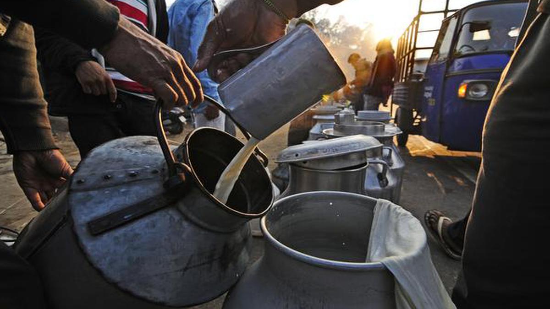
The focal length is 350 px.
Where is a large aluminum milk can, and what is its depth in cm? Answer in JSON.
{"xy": [316, 257], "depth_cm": 54.1}
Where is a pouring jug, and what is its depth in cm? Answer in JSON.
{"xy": [278, 82], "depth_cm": 47.3}
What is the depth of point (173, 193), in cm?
48.4
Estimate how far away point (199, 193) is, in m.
0.47
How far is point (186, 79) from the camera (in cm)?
51.8
